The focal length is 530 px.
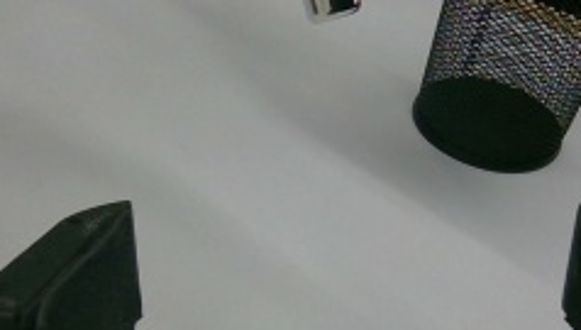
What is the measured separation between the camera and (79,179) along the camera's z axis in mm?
242

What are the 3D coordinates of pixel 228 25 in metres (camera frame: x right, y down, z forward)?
(-0.042, -0.093, 0.364)

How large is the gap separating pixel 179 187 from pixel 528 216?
16.4 cm

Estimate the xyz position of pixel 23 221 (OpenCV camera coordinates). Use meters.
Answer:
(-0.111, 0.023, 0.221)

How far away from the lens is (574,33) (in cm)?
22.3

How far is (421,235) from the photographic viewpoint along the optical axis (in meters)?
0.232

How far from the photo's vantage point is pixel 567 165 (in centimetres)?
27.8

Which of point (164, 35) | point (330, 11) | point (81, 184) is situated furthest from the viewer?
point (164, 35)

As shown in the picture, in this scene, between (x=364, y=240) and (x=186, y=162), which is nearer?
(x=364, y=240)

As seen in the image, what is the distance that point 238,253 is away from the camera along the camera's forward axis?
217 millimetres

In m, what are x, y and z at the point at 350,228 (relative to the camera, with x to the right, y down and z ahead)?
(0.026, 0.028, 0.232)

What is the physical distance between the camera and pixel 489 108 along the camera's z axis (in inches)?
9.87

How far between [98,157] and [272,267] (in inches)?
4.07

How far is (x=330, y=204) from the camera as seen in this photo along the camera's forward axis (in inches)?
9.55

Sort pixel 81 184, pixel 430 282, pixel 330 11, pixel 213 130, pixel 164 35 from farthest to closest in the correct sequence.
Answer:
pixel 164 35, pixel 213 130, pixel 81 184, pixel 430 282, pixel 330 11

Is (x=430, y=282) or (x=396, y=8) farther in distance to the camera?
(x=396, y=8)

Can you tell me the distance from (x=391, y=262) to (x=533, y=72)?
4.15 inches

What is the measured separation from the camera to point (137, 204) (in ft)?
0.766

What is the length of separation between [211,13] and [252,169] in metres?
0.165

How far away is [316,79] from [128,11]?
14.4 cm

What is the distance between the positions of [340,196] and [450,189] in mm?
56

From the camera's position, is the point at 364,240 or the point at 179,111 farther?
the point at 179,111

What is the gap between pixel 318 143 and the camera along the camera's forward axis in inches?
10.87
